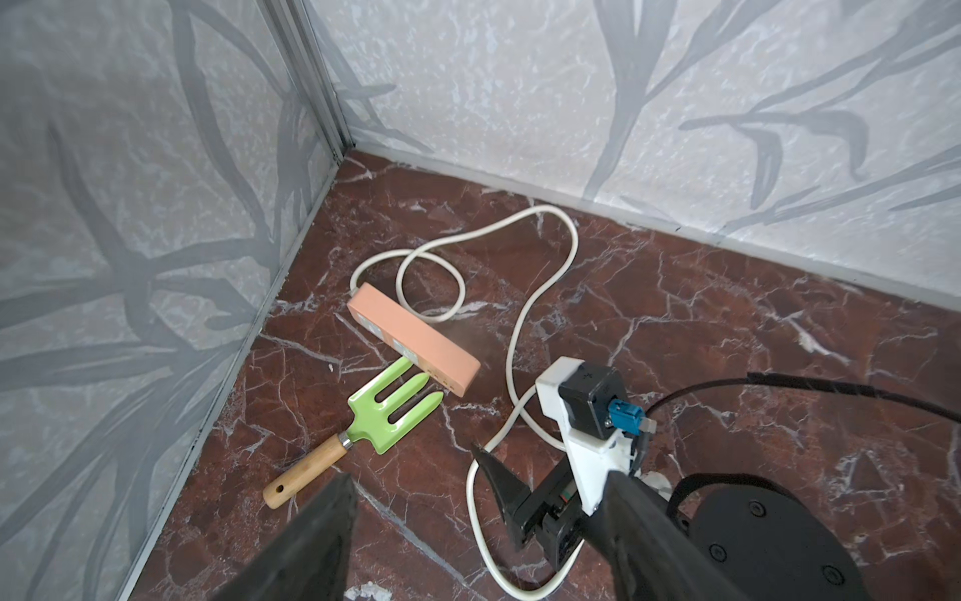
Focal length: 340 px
* **approach-axis distance from fingertips to the green garden fork:** 20.5 cm
* **approach-axis distance from fingertips to the salmon-pink power strip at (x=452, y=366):** 21.9 cm
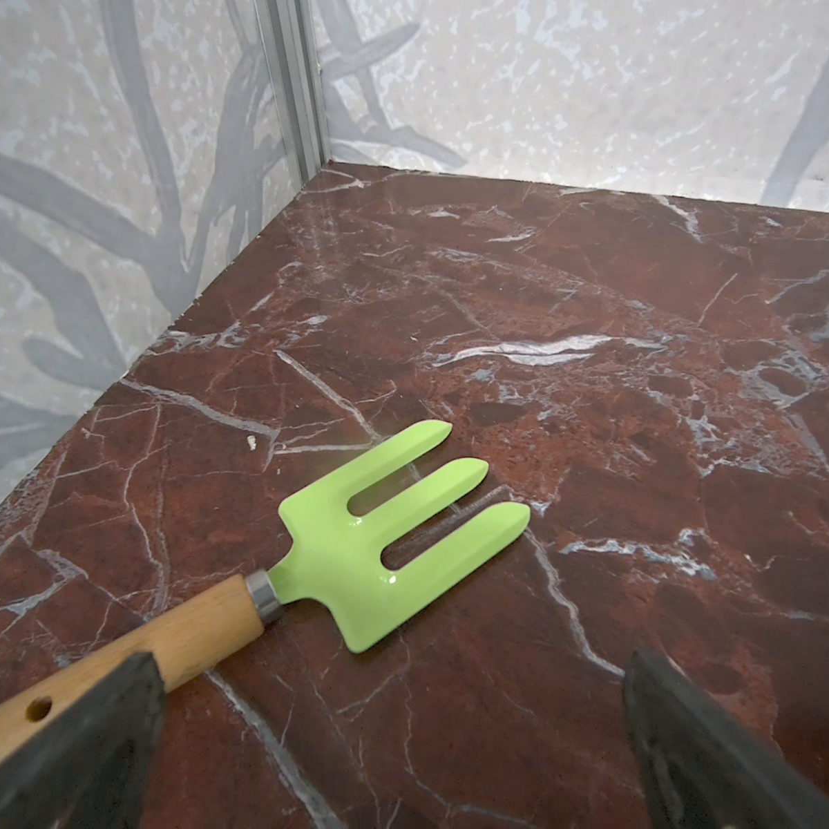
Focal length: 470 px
* **approach-axis distance from fingertips to the green garden fork:** 7.1 cm
